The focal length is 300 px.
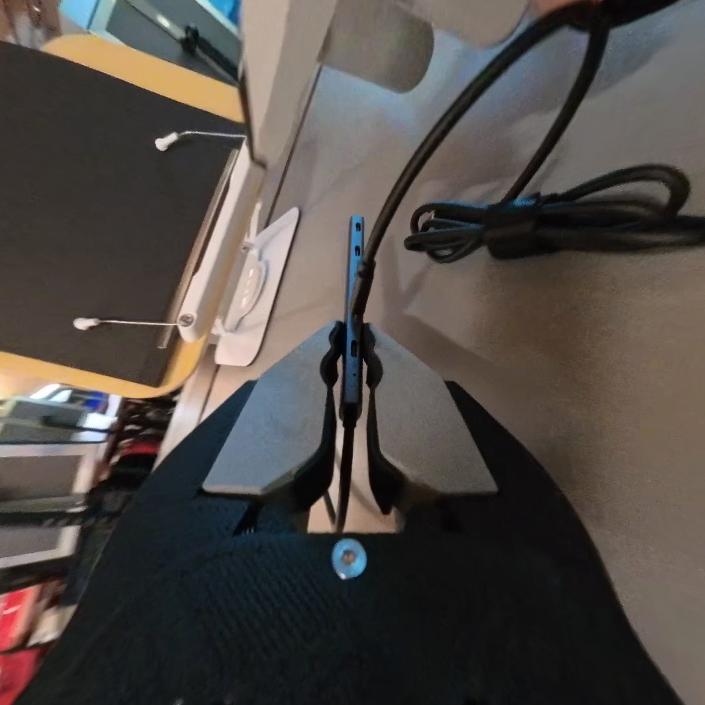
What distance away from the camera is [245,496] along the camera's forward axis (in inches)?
2.49

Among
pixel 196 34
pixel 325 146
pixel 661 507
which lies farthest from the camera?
pixel 196 34

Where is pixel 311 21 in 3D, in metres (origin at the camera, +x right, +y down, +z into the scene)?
(-0.008, -0.066, 0.059)

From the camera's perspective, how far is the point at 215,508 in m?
0.061

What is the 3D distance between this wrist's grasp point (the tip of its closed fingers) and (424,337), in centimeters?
5.1

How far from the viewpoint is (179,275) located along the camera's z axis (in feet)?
0.913

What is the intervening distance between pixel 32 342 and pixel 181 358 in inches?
4.61

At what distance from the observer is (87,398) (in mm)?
2417

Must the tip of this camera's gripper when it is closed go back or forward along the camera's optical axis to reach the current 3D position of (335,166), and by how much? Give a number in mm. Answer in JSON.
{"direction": "forward", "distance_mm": 201}

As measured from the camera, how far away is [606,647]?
1.69 inches

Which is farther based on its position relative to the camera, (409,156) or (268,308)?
(268,308)

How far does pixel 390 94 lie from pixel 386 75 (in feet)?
0.834

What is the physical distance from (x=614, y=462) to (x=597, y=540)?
1.03 inches

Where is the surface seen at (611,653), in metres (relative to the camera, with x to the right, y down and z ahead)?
(0.038, 0.044, 0.043)

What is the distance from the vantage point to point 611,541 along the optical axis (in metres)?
0.096

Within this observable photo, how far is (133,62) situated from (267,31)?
39.9 centimetres

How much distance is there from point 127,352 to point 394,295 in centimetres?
23.9

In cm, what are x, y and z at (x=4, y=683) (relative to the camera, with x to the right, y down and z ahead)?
(-171.4, 163.3, 145.7)

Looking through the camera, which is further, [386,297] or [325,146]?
[325,146]

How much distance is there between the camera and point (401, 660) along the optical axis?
0.040m

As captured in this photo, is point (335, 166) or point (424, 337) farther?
point (335, 166)

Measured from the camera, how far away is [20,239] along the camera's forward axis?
263 mm

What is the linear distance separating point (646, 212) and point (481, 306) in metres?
0.067

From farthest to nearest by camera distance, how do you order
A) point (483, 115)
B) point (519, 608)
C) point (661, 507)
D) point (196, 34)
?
point (196, 34)
point (483, 115)
point (661, 507)
point (519, 608)

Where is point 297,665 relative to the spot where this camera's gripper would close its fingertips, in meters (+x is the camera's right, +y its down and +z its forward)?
(-0.007, 0.057, -0.113)

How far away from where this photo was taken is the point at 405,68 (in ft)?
0.362

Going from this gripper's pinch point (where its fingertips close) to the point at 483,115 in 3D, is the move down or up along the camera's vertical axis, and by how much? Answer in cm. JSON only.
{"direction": "up", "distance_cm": 14.1}
